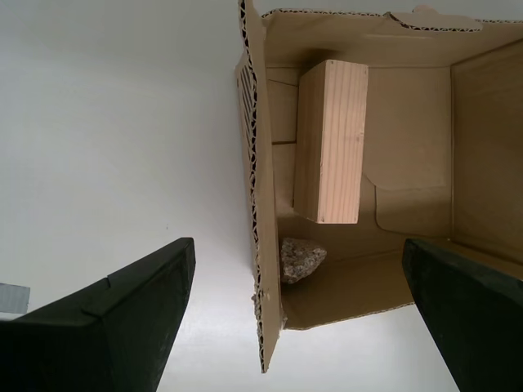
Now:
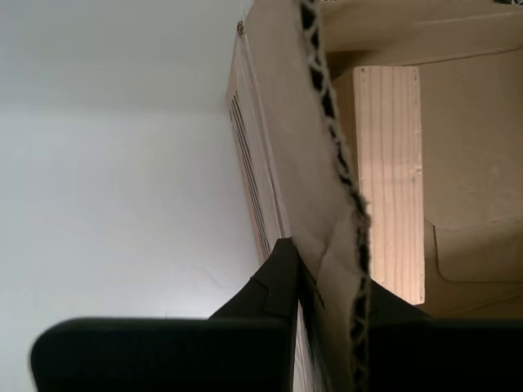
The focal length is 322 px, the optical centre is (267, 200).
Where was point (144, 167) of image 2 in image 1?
[168, 114]
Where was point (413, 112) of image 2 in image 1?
[362, 94]
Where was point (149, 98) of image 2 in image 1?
[180, 64]
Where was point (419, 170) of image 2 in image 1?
[362, 133]
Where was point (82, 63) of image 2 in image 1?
[135, 30]
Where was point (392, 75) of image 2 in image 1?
[350, 68]
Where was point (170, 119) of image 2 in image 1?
[193, 82]
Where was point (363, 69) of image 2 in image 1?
[332, 61]
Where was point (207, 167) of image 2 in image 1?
[215, 122]
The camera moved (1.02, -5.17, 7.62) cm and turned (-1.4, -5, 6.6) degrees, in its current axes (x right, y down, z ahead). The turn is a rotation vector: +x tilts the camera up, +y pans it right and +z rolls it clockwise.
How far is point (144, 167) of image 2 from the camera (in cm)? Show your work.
Same point in image 1: (168, 114)
Lens distortion: small
Corrected for the turn = (168, 114) rotated by (1.4, 5, -6.6) degrees = (188, 118)
Shift in y = 118 − 167 = -49 px
Pixels from centre = 118 − 200 = -82 px
Depth = (focal length × move down − pixels from centre × move ahead) ÷ shift = (322 × (-5.17) − (-82) × 7.62) ÷ (-49) = (-1664.74 − (-624.84)) ÷ (-49) = -1039.9 ÷ (-49) = 21.2 cm
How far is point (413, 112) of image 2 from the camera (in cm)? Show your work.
Same point in image 1: (362, 94)
Lens distortion: small
Corrected for the turn = (362, 94) rotated by (1.4, 5, -6.6) degrees = (380, 70)
Shift in y = 70 − 112 = -42 px
Pixels from centre = 70 − 200 = -130 px
Depth = (focal length × move down − pixels from centre × move ahead) ÷ shift = (322 × (-5.17) − (-130) × 7.62) ÷ (-42) = (-1664.74 − (-990.6)) ÷ (-42) = -674.14 ÷ (-42) = 16.1 cm
